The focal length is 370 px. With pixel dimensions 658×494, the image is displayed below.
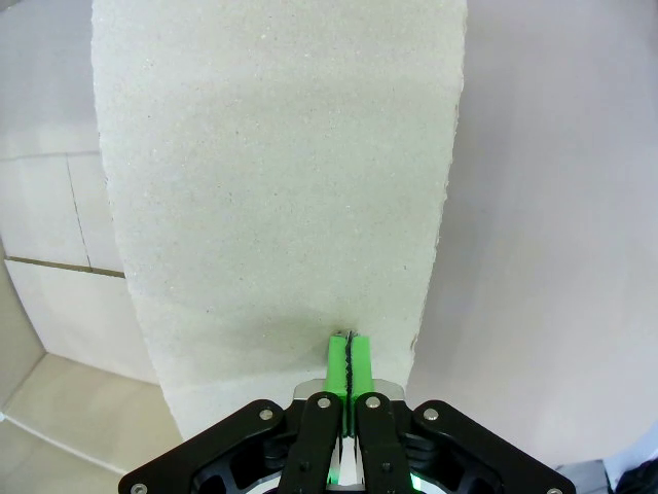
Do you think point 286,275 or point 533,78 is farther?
point 533,78

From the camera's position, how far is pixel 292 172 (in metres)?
0.102

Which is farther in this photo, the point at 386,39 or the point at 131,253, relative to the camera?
the point at 131,253

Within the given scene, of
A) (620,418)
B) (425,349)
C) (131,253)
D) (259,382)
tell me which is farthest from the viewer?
(620,418)

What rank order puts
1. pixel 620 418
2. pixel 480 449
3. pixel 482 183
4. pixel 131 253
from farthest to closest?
pixel 620 418
pixel 482 183
pixel 131 253
pixel 480 449

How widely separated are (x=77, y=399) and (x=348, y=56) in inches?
14.39

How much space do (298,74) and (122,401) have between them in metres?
0.326

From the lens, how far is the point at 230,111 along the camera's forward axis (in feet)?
0.302

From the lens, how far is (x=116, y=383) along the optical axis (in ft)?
0.998

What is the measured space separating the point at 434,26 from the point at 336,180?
0.169ft

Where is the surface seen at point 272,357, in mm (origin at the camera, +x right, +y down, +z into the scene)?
(-22, 39, 138)

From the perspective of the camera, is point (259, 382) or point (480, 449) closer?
point (480, 449)

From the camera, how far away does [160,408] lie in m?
0.289

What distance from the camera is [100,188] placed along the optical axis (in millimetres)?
219

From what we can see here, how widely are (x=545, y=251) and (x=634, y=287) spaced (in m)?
0.097

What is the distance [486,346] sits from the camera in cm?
24.9

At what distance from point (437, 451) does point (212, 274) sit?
3.42 inches

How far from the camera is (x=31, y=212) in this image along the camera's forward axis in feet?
0.771

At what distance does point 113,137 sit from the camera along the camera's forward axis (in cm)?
9.4

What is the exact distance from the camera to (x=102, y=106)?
8.9cm

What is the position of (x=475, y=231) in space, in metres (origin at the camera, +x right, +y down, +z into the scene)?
(0.086, -0.014, 0.209)

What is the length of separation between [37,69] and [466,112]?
11.16 inches

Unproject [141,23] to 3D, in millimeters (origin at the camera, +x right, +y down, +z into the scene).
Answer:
(-51, -63, 78)
